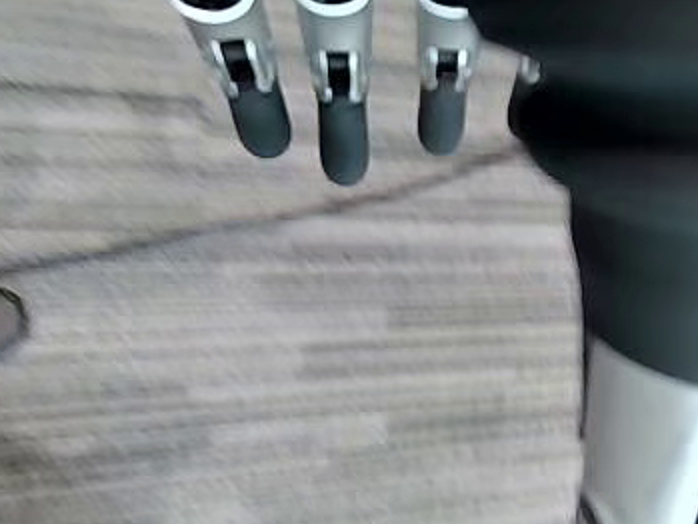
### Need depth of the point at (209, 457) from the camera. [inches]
Roughly 23.1 in from the viewpoint.

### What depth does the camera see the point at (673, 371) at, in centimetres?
Around 7.7 cm.

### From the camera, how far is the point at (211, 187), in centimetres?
I'd estimate 59.6 cm.

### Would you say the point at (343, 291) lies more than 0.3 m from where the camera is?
yep

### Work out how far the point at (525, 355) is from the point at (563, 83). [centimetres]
The distance is about 65.5 cm.

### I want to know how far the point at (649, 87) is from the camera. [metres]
Approximately 0.057 m.

